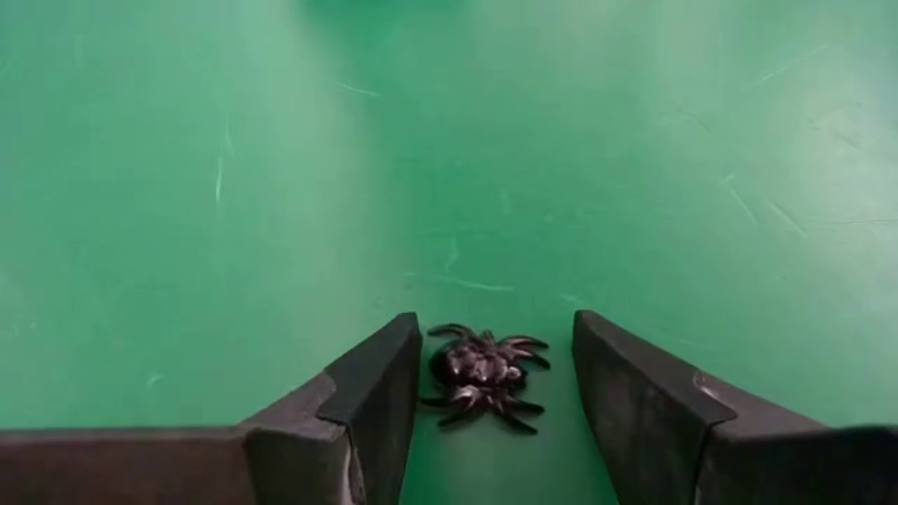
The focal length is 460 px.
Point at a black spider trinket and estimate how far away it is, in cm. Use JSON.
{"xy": [481, 378], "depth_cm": 10.2}
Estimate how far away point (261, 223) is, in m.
0.137
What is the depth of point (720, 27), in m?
0.169
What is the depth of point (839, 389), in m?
0.095
